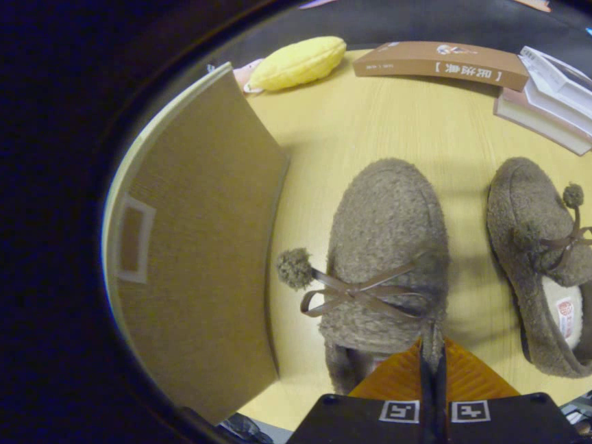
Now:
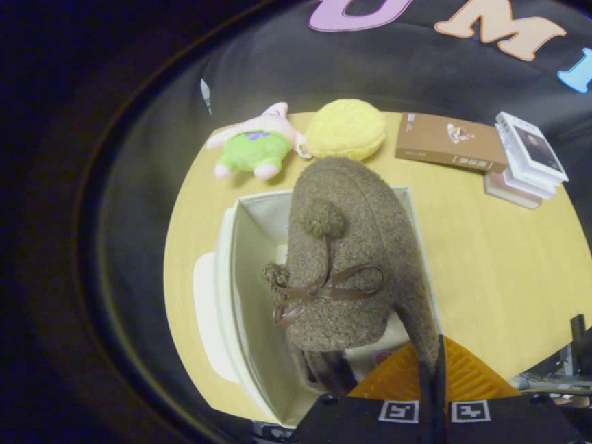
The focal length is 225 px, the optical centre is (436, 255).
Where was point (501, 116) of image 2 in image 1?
[527, 50]
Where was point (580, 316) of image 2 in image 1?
out of view
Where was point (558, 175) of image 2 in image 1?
out of view
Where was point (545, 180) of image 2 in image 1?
out of view
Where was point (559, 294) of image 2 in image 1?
out of view
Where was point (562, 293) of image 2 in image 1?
out of view
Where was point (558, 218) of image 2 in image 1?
out of view
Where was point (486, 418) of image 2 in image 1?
on the gripper
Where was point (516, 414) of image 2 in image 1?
on the gripper
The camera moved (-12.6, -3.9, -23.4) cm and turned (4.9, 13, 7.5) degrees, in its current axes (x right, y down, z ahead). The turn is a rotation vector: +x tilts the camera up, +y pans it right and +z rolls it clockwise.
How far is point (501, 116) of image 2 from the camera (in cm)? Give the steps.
Match in image 1: (527, 50)
Lens distortion: too large to triangulate
Estimated depth ≈ 54.3 cm
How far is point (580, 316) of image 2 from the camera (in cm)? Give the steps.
Match in image 1: out of view, so can't triangulate
Estimated depth ≈ 50.2 cm
